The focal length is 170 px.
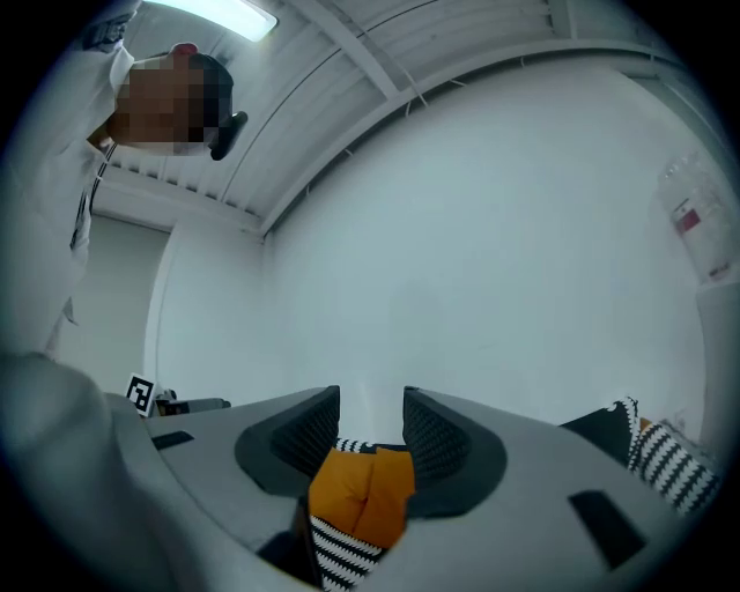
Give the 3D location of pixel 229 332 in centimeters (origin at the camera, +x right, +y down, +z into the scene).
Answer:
(-125.0, 27.7, 131.6)

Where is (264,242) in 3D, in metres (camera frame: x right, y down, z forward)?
(-1.307, -0.744, 1.935)

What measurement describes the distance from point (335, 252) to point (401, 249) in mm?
511

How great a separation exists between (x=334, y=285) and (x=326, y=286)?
8.1 centimetres

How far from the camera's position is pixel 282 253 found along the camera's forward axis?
1711mm

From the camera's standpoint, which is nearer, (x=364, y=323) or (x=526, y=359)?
(x=526, y=359)

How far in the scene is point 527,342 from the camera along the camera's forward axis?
49.6 centimetres

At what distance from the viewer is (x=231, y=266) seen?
152.6 cm

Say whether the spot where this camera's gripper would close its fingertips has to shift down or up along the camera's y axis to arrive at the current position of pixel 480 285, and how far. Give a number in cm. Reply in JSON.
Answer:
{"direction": "up", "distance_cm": 12.0}

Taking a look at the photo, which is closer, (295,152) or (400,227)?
(400,227)

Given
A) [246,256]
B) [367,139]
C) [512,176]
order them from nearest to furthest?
1. [512,176]
2. [367,139]
3. [246,256]

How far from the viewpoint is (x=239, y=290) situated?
1526 mm

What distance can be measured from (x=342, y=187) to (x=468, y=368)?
1.527m

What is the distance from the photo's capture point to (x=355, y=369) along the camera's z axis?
3.047 feet

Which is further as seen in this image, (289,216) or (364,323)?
(289,216)

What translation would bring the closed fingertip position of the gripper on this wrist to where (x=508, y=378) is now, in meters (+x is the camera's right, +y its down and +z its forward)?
(0.521, 0.232, 0.407)

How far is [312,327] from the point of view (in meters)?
1.199

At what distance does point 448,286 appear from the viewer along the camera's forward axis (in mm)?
715

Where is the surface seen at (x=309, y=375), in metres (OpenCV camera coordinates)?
(-0.420, 0.521, 1.148)

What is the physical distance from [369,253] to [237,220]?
69.19 inches

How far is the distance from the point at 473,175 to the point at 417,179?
319 mm

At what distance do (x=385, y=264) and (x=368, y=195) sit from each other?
569 mm

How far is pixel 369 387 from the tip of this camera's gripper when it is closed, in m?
0.852

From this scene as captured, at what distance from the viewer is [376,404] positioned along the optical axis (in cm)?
81.7

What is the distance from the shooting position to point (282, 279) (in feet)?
5.250

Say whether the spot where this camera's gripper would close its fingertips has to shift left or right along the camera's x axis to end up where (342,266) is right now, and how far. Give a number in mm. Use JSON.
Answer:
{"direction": "left", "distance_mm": 163}

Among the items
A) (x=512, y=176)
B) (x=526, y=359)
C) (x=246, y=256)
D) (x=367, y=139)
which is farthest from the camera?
(x=246, y=256)
